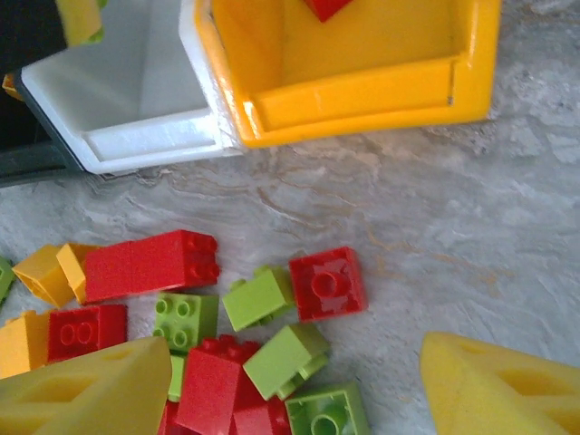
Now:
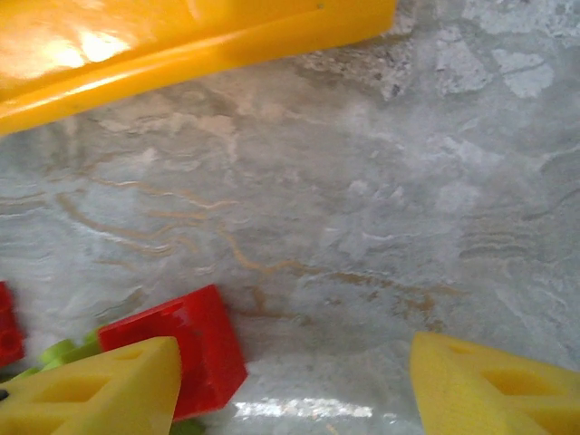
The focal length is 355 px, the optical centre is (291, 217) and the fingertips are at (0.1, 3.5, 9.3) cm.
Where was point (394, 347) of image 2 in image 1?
[465, 304]
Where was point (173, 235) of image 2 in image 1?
[329, 219]
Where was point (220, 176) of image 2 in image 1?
[365, 188]
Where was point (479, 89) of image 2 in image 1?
[536, 155]
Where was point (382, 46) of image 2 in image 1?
[477, 124]
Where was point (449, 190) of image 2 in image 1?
[511, 211]
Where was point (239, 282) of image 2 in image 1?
[369, 252]
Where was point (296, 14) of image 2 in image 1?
[437, 107]
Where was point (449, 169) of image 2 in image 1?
[513, 199]
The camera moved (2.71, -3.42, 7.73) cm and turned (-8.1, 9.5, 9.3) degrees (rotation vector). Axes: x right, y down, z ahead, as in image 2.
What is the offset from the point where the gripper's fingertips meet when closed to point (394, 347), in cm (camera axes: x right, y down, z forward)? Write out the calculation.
Match in image 1: (465, 304)
Lens distortion: small
Corrected for the turn = (465, 304) rotated by (8.1, -9.5, -9.3) degrees = (401, 226)
Shift in y = 226 − 347 = -121 px
Pixels from centre = 226 − 217 = 9 px
Depth = (focal length × move down − pixels from centre × move ahead) ÷ shift = (355 × (-3.42) − 9 × 7.73) ÷ (-121) = (-1214.1 − 69.57) ÷ (-121) = -1283.67 ÷ (-121) = 10.6 cm
Right of the camera = (x − centre x) × depth ÷ focal length = (394 − 291) × 10.6 ÷ 355 = 3.1 cm
Down from the camera = (y − centre y) × depth ÷ focal length = (347 − 217) × 10.6 ÷ 355 = 3.9 cm
Offset = (right, down, depth) − fingertips = (3.1, 3.9, 10.6) − (0.1, 3.5, 9.3) = (3.0, 0.4, 1.3) cm
Between the fingers? maybe
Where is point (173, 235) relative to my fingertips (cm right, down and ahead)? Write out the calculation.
Match in image 1: (329, 219)
Lens distortion: small
Corrected for the turn = (329, 219) rotated by (8.1, -9.5, -9.3) degrees = (266, 167)
Shift in x = 266 − 173 = 93 px
Pixels from centre = 266 − 291 = -25 px
Depth = (focal length × move right − pixels from centre × move ahead) ÷ shift = (355 × 2.71 − (-25) × 7.73) ÷ 93 = (962.05 − (-193.25)) ÷ 93 = 1155.3 ÷ 93 = 12.4 cm
Right of the camera = (x − centre x) × depth ÷ focal length = (173 − 291) × 12.4 ÷ 355 = -4.1 cm
Down from the camera = (y − centre y) × depth ÷ focal length = (235 − 217) × 12.4 ÷ 355 = 0.6 cm
Offset = (right, down, depth) − fingertips = (-4.1, 0.6, 12.4) − (0.1, 3.5, 9.3) = (-4.2, -2.9, 3.1) cm
Between the fingers? no
